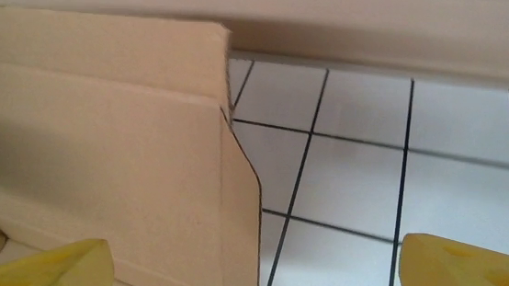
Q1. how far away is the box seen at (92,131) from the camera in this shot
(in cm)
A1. About 25.6 cm

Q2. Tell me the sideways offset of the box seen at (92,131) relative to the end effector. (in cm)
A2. 11.1 cm to the left

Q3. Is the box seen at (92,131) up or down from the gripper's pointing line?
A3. Down

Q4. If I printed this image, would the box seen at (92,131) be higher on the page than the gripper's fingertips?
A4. Yes

